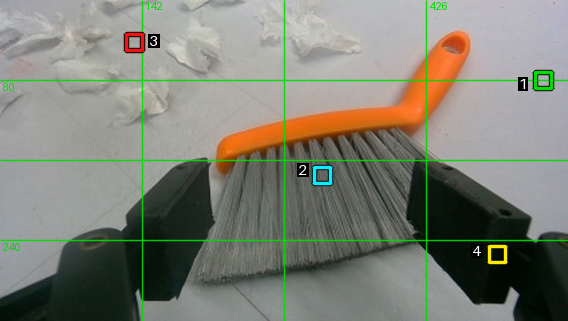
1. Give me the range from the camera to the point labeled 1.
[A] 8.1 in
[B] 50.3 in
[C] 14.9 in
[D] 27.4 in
[A] 8.1 in
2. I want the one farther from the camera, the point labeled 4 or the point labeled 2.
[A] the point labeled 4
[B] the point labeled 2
[B] the point labeled 2
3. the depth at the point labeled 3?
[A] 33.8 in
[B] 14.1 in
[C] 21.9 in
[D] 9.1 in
[D] 9.1 in
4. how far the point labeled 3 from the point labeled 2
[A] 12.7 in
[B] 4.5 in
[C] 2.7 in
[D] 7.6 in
[D] 7.6 in
